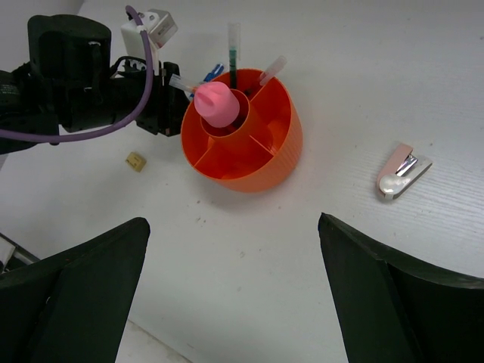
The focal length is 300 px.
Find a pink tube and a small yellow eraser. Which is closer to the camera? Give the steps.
Pink tube: pixel (214, 103), depth ≈ 30.1 cm
Small yellow eraser: pixel (136, 161), depth ≈ 51.4 cm
Comparison: 30.1 < 51.4
Answer: pink tube
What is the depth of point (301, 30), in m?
0.472
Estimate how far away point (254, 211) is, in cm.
42.4
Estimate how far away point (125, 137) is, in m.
0.555
